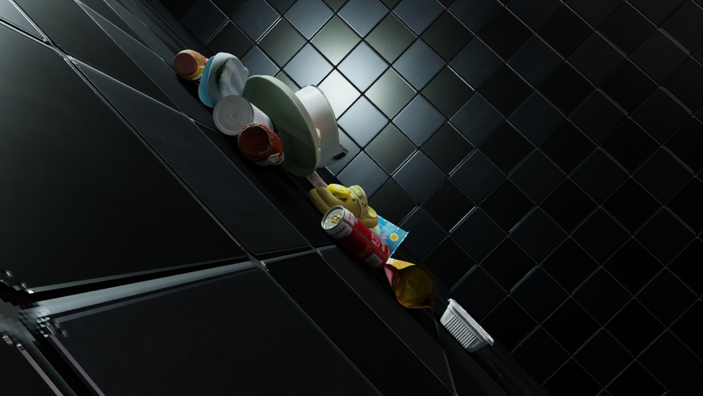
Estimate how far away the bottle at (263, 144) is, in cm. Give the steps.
Edges: (237, 145), (282, 146)
Real size ≈ 7.6 cm
Size in the image = √((282 - 237)² + (146 - 145)²) = 45 px
Focal length ≈ 500 px
Depth = focal length · real size / size in the image = 500 · 7.6 / 45 = 84.4 cm
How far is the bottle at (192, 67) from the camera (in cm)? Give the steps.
Edges: (173, 58), (203, 70)
Real size ≈ 6.3 cm
Size in the image = √((203 - 173)² + (70 - 58)²) = 32 px
Depth = focal length · real size / size in the image = 500 · 6.3 / 32 = 98.4 cm
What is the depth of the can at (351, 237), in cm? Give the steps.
Edges: (326, 212), (385, 263)
Real size ≈ 13.6 cm
Size in the image = √((385 - 326)² + (263 - 212)²) = 78 px
Depth = focal length · real size / size in the image = 500 · 13.6 / 78 = 87.2 cm
